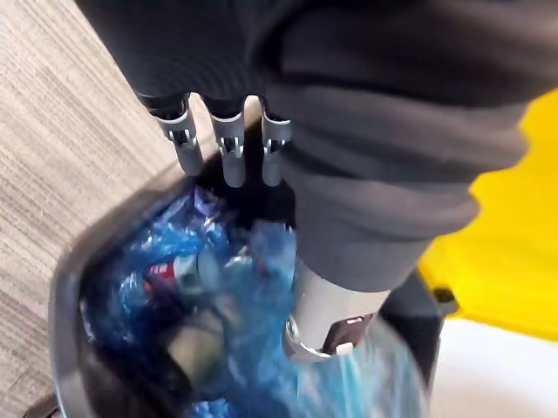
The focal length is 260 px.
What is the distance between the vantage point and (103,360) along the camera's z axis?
0.167 metres

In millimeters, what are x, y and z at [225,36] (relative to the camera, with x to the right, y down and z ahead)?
(-14, -41, 60)

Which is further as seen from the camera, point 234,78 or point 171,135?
point 171,135

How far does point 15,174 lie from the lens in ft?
1.175

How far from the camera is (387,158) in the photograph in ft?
0.179

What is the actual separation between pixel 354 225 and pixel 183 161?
0.440ft

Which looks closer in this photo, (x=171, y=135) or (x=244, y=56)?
(x=244, y=56)

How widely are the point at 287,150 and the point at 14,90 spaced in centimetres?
52.0

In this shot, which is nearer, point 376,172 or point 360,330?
point 376,172

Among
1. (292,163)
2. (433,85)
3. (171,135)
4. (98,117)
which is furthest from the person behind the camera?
(98,117)

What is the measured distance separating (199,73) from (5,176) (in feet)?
1.477

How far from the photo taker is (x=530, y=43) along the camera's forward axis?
40mm

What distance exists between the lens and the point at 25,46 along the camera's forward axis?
1.269 ft

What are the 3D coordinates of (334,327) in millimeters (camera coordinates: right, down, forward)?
(18, 41, 99)

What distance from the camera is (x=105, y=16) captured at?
0.061 metres

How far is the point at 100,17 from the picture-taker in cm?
6.2

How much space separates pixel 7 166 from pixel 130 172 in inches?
5.81

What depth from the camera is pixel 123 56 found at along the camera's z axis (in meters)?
0.073

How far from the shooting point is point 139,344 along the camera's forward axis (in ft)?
0.625

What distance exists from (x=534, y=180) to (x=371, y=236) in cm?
24.5

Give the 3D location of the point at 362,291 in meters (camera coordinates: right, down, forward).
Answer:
(0.023, 0.023, 0.081)

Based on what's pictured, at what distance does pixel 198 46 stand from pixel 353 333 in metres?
0.105

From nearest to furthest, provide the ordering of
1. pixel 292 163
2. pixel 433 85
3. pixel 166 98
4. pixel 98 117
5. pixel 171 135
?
pixel 433 85 < pixel 292 163 < pixel 166 98 < pixel 171 135 < pixel 98 117
